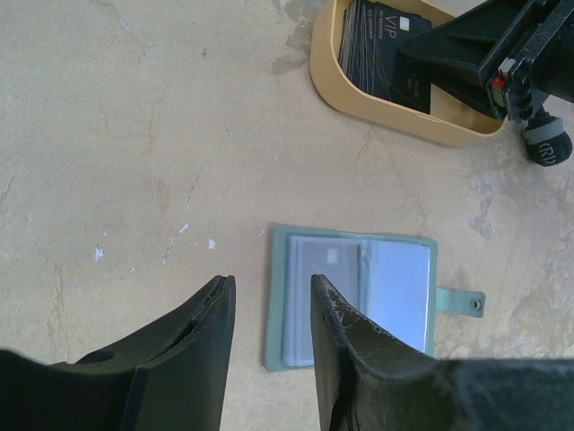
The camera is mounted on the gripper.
Measured from the camera, point (467, 227) is 14.6 in away.
The depth at point (41, 383) is 1.5 in.
Point (351, 293) is at a depth of 11.7 in.
Checking point (462, 150) against point (301, 297), the farther from the camera turns out to be point (462, 150).
Of the pair point (566, 150) and point (68, 186), the one farther out is point (566, 150).
